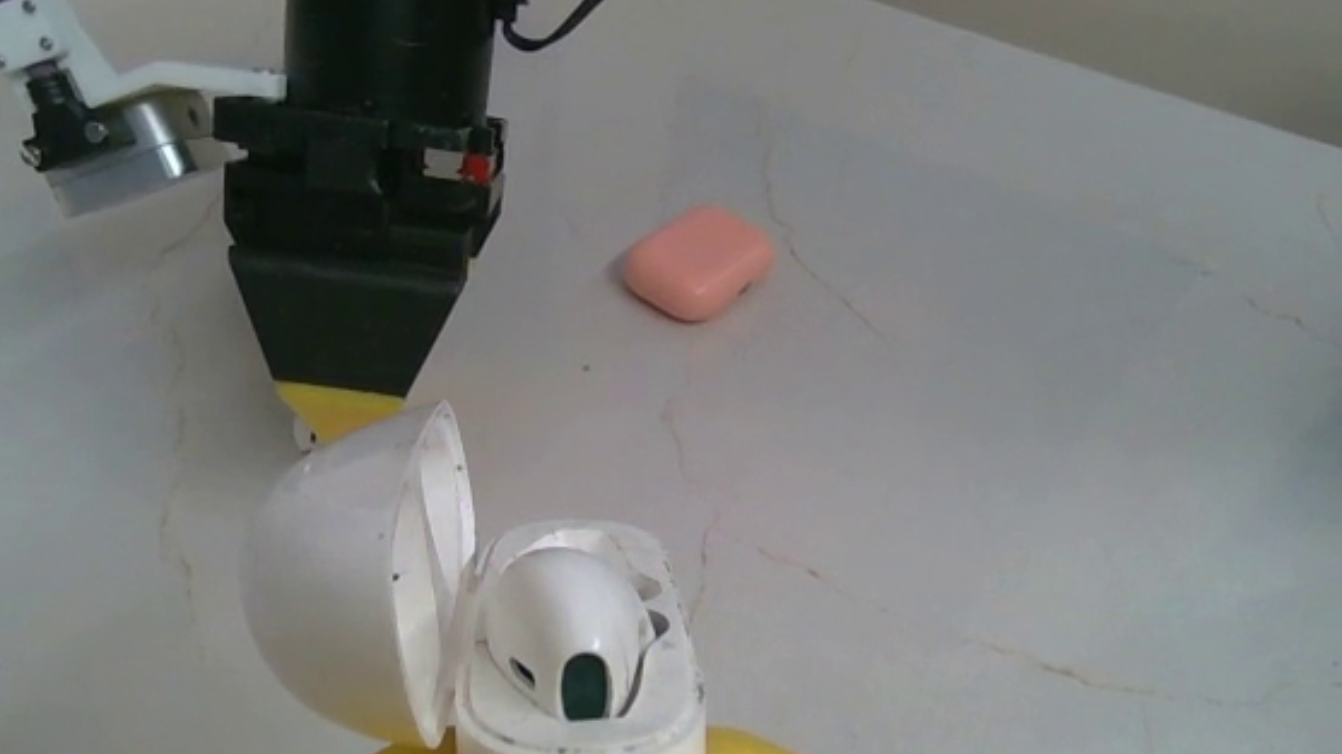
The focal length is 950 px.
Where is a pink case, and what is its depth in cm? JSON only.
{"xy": [707, 256], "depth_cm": 37.0}
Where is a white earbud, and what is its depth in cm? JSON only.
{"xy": [567, 625], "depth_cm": 7.2}
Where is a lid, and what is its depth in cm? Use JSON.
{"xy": [360, 548], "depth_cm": 7.1}
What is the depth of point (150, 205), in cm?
39.7
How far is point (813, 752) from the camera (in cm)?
25.3
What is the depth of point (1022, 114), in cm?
51.2
